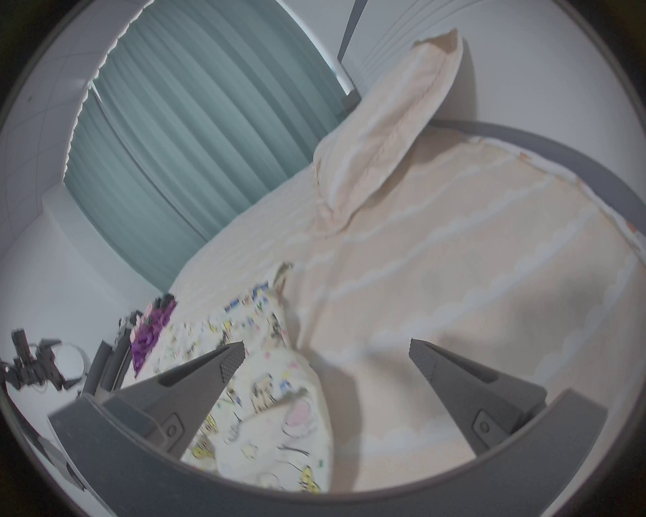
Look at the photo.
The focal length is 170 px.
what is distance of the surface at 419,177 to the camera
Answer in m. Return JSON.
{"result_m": 0.253}

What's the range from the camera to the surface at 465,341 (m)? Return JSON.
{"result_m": 0.097}

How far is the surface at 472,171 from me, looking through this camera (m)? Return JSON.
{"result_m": 0.189}

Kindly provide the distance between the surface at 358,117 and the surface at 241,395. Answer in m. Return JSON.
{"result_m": 0.449}

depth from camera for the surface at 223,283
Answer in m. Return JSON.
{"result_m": 0.427}

